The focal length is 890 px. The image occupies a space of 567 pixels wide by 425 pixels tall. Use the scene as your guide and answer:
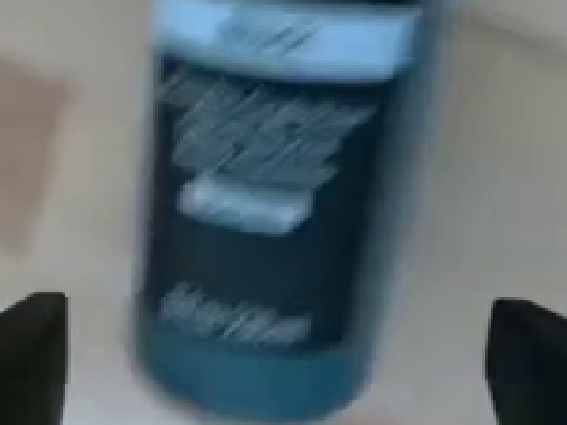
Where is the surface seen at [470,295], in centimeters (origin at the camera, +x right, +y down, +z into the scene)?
(4.0, 1.8, 19.6)

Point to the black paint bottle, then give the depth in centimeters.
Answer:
(293, 42), 13.1 centimeters

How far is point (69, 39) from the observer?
0.185 m

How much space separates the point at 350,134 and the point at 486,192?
0.188 feet

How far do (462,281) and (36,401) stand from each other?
0.403 ft

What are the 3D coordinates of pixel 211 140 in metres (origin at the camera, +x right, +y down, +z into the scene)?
(-0.012, -0.011, 0.139)

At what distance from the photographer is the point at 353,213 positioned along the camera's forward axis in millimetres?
146

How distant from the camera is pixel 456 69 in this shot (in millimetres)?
176

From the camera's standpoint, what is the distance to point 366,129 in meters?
0.139

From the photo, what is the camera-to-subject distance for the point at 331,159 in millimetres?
139

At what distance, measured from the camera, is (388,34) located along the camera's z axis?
0.438ft

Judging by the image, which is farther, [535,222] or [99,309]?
[99,309]

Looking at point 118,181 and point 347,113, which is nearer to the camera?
point 347,113

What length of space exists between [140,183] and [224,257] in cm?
5.7

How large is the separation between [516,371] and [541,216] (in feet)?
0.298

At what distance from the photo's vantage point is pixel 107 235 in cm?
20.3

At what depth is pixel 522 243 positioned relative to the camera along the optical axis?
19.0 centimetres

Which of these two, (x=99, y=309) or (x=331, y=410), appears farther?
(x=99, y=309)
